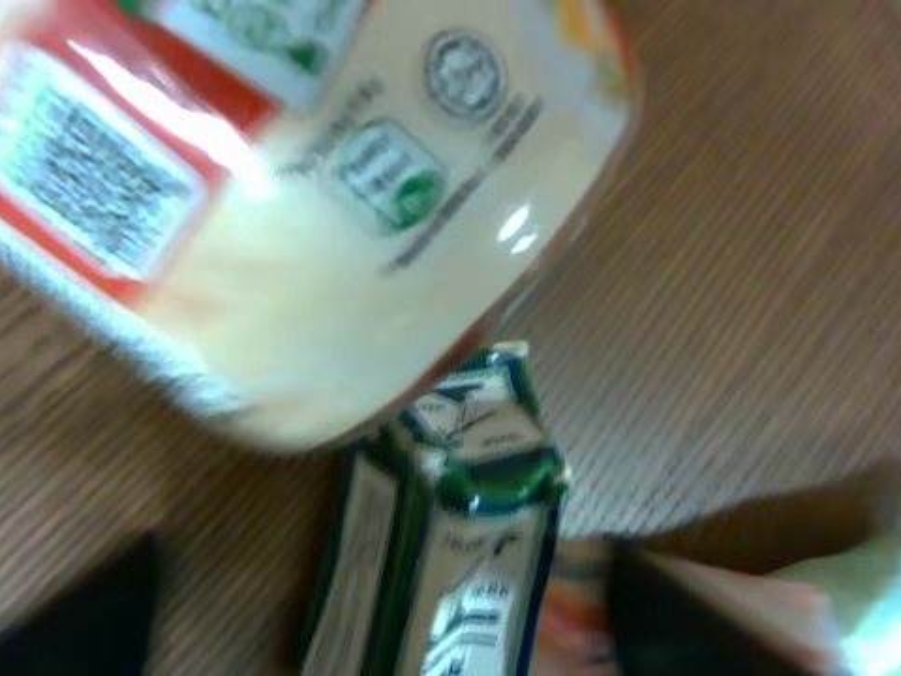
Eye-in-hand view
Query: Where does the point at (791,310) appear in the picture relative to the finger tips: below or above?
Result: The point at (791,310) appears above the finger tips in the picture.
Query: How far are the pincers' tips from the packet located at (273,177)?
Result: That's about 2.6 inches.
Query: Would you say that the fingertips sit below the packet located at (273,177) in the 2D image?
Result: Yes.
